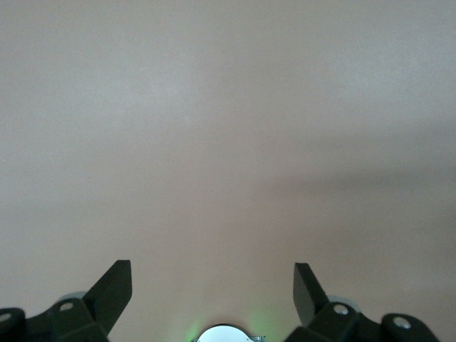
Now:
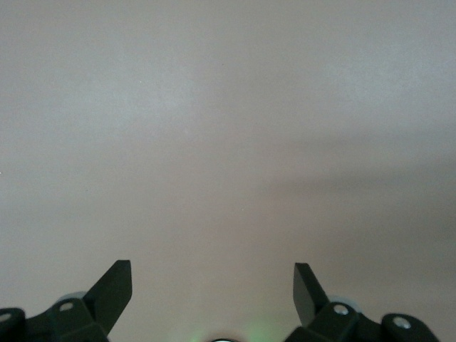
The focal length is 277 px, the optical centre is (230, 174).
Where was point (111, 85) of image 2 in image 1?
[112, 72]
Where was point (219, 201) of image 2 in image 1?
[219, 188]
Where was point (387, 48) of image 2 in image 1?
[387, 34]
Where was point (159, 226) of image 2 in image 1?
[160, 213]
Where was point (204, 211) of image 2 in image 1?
[204, 198]
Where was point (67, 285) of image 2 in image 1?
[69, 272]
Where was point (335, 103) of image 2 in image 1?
[335, 90]
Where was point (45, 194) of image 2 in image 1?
[47, 181]
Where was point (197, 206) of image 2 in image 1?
[197, 193]
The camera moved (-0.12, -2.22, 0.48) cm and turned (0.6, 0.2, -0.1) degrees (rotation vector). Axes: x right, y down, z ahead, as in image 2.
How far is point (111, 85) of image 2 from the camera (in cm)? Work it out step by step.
Same point in image 1: (112, 72)
Lens distortion: small
Without the rotation = (112, 72) rotated by (-0.6, -0.2, 0.1) degrees = (111, 75)
Shift in y = 75 - 85 = -10 px
Pixels from centre = 75 - 174 = -99 px
Depth = (focal length × move down - pixels from centre × move ahead) / shift = (277 × (-2.22) - (-99) × 0.48) / (-10) = (-614.94 - (-47.52)) / (-10) = -567.42 / (-10) = 56.7 cm
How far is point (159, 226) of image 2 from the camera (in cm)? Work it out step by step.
Same point in image 1: (160, 213)
Lens distortion: small
Without the rotation = (160, 213) rotated by (-0.6, -0.2, 0.1) degrees = (159, 216)
Shift in y = 216 - 226 = -10 px
Pixels from centre = 216 - 174 = 42 px
Depth = (focal length × move down - pixels from centre × move ahead) / shift = (277 × (-2.22) - 42 × 0.48) / (-10) = (-614.94 - 20.16) / (-10) = -635.1 / (-10) = 63.5 cm
